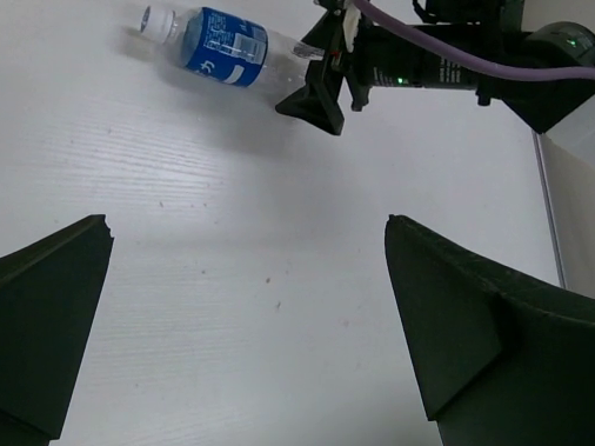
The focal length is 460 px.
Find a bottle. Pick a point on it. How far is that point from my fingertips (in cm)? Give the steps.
Where the fingertips would meet: at (245, 223), depth ≈ 14.9 cm
Bottle: at (208, 42), depth ≈ 41.5 cm
Forward = object depth - fingertip depth = 41.5 - 14.9 = 26.6 cm
Right of the fingertips ≈ -4.3 cm
Down from the fingertips ≈ -13.4 cm
Distance = sqrt(forward^2 + right^2 + down^2) = sqrt(26.6^2 + (-4.3)^2 + (-13.4)^2) = 30.1 cm
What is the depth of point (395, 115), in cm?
61.5
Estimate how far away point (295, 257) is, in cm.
47.9
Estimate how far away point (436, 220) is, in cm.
61.3
